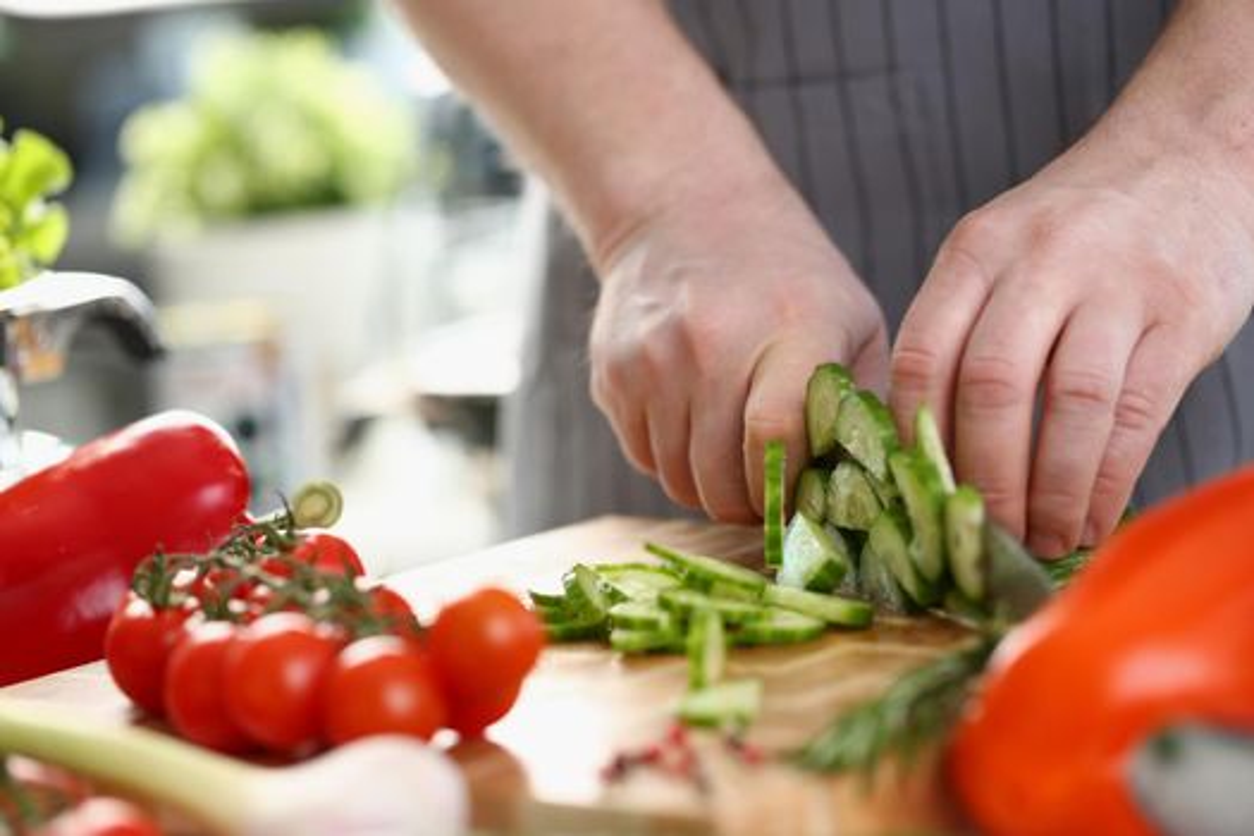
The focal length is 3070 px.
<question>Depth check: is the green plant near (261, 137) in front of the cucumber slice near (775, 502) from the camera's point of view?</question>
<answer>nope</answer>
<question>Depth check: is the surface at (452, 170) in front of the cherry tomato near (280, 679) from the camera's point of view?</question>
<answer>nope</answer>
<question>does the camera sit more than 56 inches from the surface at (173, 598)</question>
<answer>nope</answer>
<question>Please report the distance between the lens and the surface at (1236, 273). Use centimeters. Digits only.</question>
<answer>90.7</answer>
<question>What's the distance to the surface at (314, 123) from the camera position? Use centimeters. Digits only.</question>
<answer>237.4</answer>
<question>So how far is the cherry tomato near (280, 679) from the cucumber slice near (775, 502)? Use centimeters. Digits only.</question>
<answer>20.8</answer>
